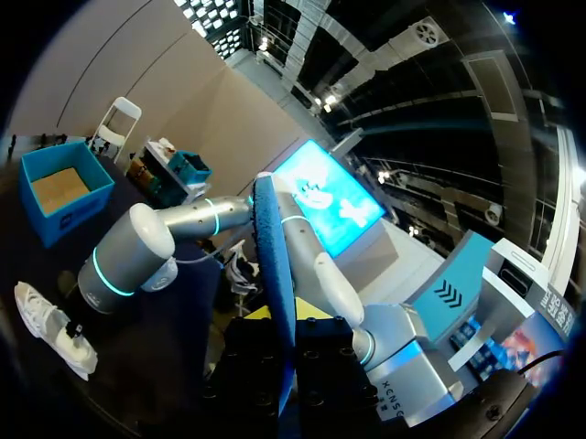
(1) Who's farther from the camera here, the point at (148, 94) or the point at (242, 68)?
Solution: the point at (242, 68)
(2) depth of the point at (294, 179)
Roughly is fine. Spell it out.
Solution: one hundred eighty-eight centimetres
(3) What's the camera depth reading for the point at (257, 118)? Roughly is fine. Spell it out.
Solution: two hundred two centimetres
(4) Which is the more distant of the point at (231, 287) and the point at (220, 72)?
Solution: the point at (220, 72)
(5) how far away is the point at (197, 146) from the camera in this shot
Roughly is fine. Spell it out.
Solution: two hundred eight centimetres
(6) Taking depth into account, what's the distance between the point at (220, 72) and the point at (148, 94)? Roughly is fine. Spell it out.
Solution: ninety-eight centimetres
